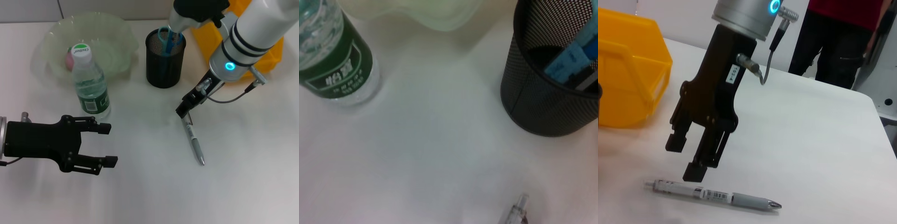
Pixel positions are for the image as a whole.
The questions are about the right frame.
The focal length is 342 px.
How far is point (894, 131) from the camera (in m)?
2.066
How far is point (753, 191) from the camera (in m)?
0.401
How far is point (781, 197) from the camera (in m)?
0.403
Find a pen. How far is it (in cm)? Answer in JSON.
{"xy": [712, 195], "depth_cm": 36.7}
